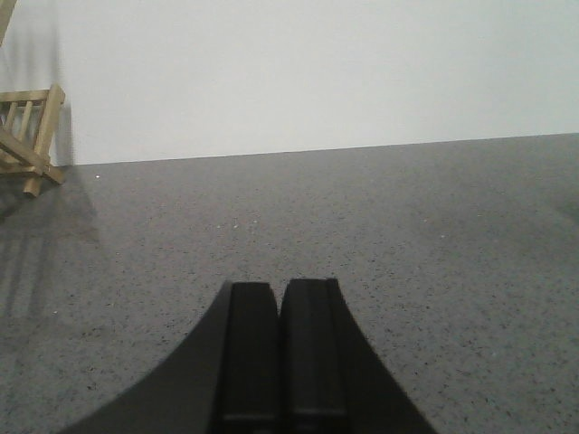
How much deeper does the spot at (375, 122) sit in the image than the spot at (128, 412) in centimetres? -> 61.5 cm
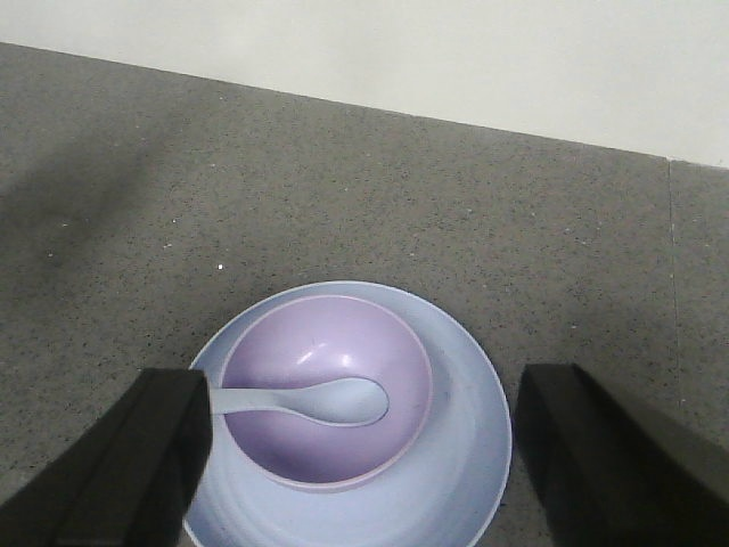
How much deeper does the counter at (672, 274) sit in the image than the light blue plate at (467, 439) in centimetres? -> 11.4 cm
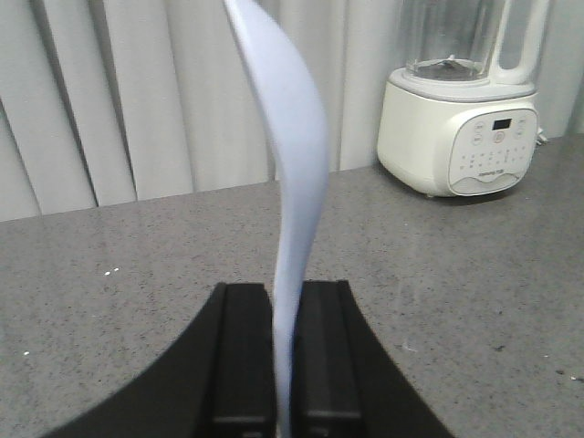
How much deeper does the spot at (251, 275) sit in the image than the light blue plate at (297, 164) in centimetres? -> 47.9 cm
